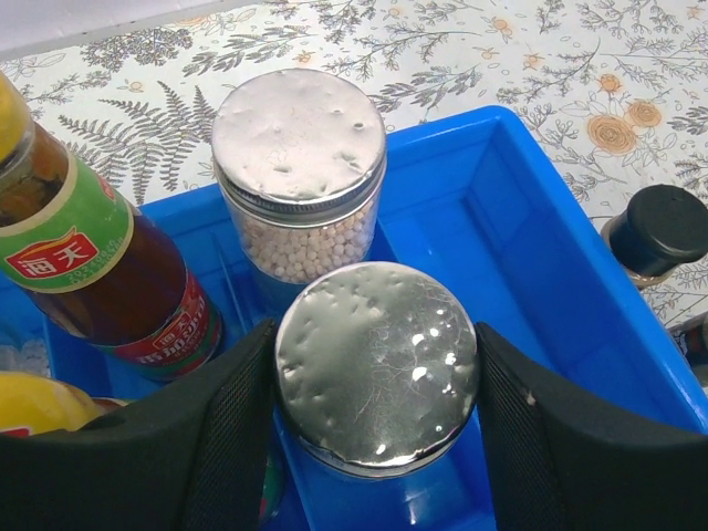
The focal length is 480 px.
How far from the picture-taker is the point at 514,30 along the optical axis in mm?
409

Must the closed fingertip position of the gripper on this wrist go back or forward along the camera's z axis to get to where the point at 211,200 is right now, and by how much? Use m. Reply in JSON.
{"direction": "forward", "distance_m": 0.079}

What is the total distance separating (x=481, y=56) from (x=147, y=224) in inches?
12.76

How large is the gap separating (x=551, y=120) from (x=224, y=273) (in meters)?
0.276

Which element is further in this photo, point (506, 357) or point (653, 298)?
point (653, 298)

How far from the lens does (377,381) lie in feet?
0.404

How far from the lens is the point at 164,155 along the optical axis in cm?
34.2

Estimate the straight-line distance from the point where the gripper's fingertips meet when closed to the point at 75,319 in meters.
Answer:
0.108

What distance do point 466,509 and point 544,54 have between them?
0.361m

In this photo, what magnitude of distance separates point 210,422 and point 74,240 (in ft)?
0.291

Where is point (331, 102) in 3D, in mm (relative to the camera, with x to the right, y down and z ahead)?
(-7, -55, 162)

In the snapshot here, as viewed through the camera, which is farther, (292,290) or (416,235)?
(416,235)

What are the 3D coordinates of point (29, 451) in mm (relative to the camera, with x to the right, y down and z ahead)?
(-30, 17, 45)

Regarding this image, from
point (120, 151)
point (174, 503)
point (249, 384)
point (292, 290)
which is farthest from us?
point (120, 151)

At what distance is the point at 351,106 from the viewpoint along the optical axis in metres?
0.162

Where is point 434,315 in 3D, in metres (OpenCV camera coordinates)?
(0.022, 0.014, 0.131)

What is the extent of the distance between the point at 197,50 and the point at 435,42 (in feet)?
0.635

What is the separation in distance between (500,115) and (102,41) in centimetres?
32.0

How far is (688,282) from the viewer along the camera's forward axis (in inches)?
12.22

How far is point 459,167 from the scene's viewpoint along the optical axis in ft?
0.941

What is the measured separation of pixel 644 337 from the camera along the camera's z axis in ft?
0.675

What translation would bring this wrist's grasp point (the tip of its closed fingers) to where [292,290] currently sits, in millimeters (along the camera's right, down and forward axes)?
(-34, -10, 57)

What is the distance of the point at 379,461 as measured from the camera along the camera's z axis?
0.115 metres

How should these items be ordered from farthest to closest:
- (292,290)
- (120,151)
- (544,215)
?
(120,151) > (544,215) > (292,290)

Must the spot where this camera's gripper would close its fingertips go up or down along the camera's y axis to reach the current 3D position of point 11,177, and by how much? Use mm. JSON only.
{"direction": "up", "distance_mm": 42}

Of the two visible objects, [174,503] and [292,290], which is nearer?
[174,503]

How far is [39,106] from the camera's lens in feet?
1.168
